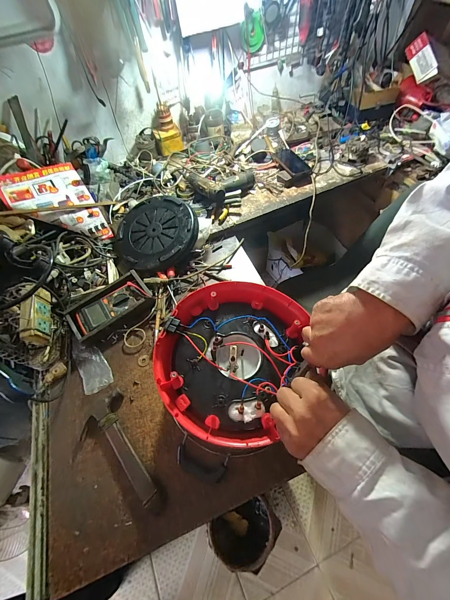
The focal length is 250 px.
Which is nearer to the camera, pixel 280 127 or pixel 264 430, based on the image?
pixel 264 430

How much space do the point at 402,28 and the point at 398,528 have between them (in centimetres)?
151.3

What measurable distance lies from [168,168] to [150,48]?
336 mm

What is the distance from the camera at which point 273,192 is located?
843 millimetres

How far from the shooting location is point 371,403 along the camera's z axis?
35.5cm

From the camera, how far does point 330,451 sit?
263 millimetres

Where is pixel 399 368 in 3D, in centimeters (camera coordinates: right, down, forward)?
(23.0, 9.0, 32.5)

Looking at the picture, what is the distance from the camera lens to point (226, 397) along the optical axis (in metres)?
0.38

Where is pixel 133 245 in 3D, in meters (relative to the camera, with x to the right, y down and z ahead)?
(-0.266, -0.158, 0.722)

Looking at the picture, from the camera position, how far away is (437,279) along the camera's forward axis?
0.815 ft

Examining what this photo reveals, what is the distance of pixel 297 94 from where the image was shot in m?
1.08

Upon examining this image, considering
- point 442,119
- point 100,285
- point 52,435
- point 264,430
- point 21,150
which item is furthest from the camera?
point 442,119

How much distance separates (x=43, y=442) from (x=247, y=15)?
51.45 inches

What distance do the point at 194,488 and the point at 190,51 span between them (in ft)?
4.07

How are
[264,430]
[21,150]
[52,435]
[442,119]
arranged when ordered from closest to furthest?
1. [264,430]
2. [52,435]
3. [21,150]
4. [442,119]

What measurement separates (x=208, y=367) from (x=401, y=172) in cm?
100.5

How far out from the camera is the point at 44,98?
0.79 m

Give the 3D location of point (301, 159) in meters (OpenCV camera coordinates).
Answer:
(0.283, -0.518, 0.910)

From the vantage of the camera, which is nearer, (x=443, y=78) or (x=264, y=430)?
(x=264, y=430)

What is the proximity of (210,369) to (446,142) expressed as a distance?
1.07 m

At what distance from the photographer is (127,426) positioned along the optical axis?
50.8 centimetres

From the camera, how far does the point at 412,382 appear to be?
31.1 centimetres

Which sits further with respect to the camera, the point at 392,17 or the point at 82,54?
the point at 392,17
